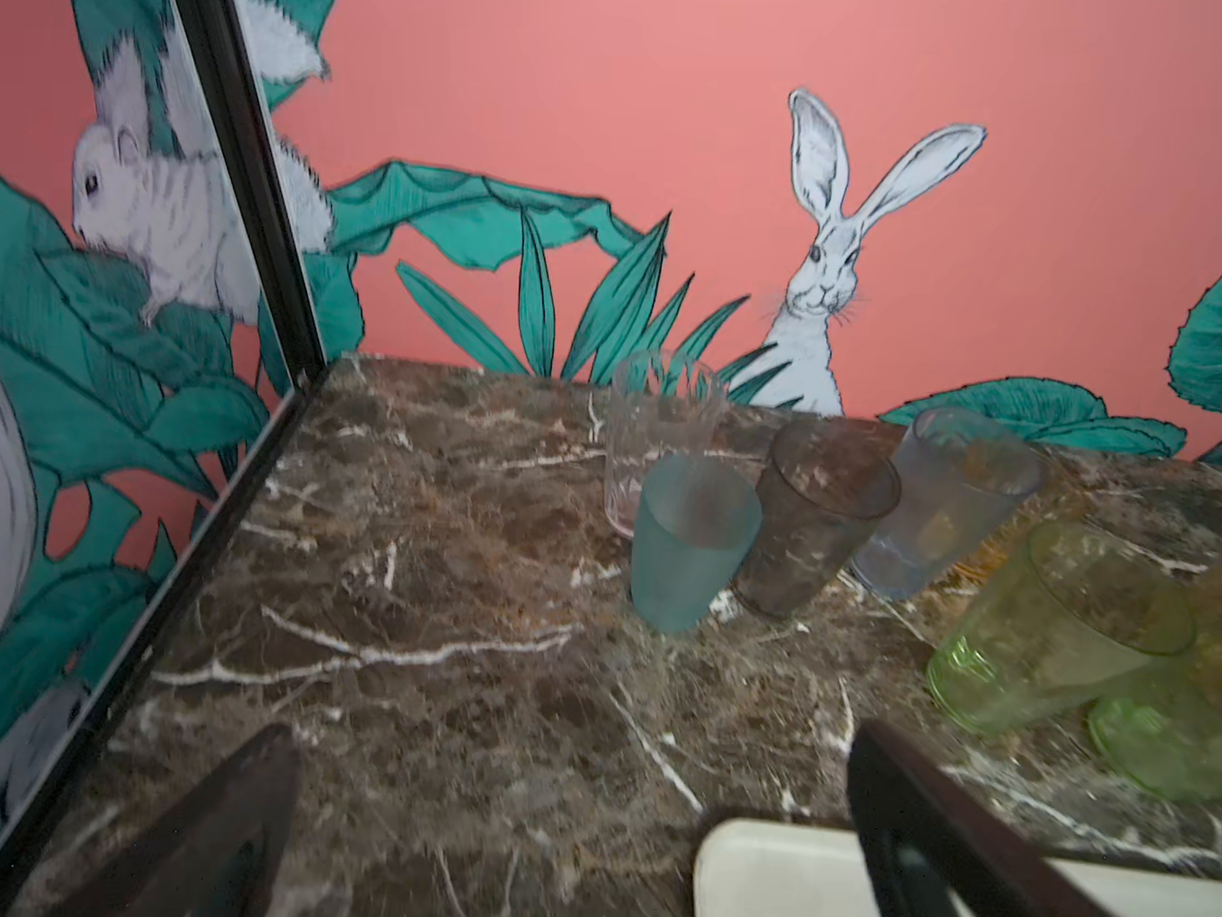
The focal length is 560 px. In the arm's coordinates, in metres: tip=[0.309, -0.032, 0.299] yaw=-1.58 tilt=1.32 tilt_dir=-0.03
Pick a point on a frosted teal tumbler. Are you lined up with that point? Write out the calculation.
Frosted teal tumbler: at (697, 522)
Spot straight below the gripper: below the image
Gap right in the image ≈ 0.100 m
Gap up in the image ≈ 0.198 m
Image right, in the arm's axes = (cos(yaw), sin(yaw)) = (cos(-1.58), sin(-1.58)) = (-0.009, -1.000)
Image up, in the arm's axes = (-sin(yaw), cos(yaw)) = (1.000, -0.009)
Move = gap right × image right + gap up × image up = 0.100 × (-0.009, -1.000) + 0.198 × (1.000, -0.009) = (0.197, -0.102) m
New position = tip + move = (0.309, -0.032) + (0.197, -0.102) = (0.506, -0.134) m
Length of the move = √(0.197² + (-0.102)²) = 0.222 m
Lined up (within 0.02 m)? 0.222 ≥ 0.02, so no
